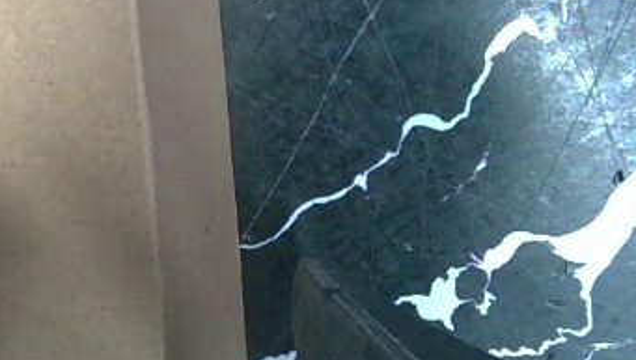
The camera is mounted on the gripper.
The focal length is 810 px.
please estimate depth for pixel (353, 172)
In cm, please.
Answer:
The depth is 17.0 centimetres.
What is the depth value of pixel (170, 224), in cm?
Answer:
13.2 centimetres.
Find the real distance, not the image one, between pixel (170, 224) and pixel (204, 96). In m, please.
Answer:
That's roughly 0.032 metres.
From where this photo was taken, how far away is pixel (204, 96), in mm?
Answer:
Depth: 154 millimetres.
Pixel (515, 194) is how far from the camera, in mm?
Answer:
Roughly 167 millimetres.
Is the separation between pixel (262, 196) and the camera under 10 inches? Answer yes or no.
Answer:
yes
